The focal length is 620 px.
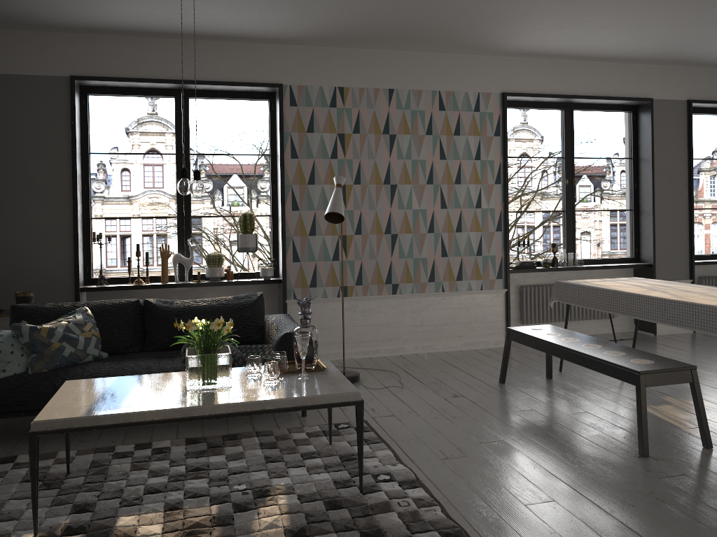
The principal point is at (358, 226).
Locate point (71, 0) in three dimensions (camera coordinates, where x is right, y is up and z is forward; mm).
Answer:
(-2118, 1671, 4576)

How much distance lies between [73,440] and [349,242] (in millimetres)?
2969

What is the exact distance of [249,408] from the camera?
9.27 ft

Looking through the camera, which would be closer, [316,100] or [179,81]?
[179,81]

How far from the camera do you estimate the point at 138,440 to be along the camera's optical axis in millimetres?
3815

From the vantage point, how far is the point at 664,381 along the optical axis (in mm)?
3493

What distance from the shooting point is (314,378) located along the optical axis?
10.6 ft

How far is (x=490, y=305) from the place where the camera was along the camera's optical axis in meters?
6.36

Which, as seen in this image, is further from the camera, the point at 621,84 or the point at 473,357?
the point at 621,84

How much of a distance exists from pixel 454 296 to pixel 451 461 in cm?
298

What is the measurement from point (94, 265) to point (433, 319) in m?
31.9

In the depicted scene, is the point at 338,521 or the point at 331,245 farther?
the point at 331,245

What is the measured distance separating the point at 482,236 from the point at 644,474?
3.39 metres

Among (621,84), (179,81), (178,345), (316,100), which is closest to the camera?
(178,345)

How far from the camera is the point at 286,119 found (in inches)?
229

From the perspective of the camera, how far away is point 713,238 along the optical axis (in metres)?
44.8

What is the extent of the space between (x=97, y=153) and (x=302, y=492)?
388cm

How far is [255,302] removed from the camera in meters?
4.68

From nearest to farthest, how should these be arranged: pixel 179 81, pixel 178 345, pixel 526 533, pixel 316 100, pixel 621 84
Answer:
1. pixel 526 533
2. pixel 178 345
3. pixel 179 81
4. pixel 316 100
5. pixel 621 84

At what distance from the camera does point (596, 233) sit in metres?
42.3

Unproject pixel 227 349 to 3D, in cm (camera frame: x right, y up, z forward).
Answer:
(-69, -65, 325)

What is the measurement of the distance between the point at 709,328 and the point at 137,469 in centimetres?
337

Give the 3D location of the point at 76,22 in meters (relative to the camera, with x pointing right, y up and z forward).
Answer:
(-2.30, 1.67, 5.06)
